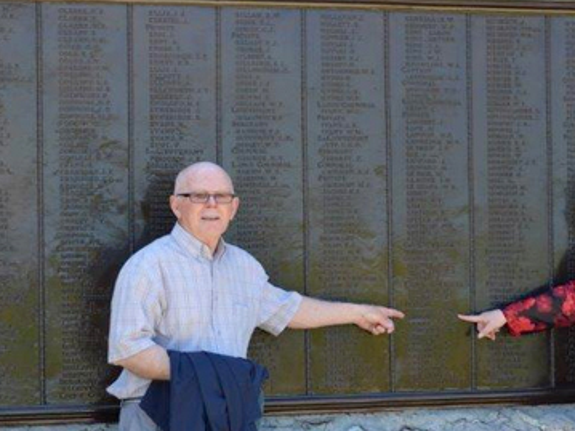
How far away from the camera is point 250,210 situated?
5.11m

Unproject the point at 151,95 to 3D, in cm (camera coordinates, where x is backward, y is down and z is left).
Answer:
(-506, -50, 56)

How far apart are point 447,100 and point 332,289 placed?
38.1 inches

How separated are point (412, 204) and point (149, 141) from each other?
1.15 m

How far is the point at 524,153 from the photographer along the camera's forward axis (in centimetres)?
529

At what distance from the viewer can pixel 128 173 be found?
5027 mm

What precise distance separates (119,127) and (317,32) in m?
0.94

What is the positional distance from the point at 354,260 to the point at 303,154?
0.50 meters

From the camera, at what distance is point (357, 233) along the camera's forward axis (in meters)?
5.17

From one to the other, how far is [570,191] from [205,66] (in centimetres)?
169

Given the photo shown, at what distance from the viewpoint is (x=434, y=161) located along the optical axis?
17.2ft

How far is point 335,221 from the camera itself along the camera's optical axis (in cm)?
517

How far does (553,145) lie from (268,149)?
1.27 meters

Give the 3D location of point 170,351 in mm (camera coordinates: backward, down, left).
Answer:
(-4427, 495, 424)

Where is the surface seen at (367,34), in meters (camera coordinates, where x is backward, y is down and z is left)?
(-5.22, -0.78, -0.35)

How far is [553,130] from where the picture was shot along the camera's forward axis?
17.4 feet

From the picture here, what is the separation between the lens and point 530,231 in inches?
207

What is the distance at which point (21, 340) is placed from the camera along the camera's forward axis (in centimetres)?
494
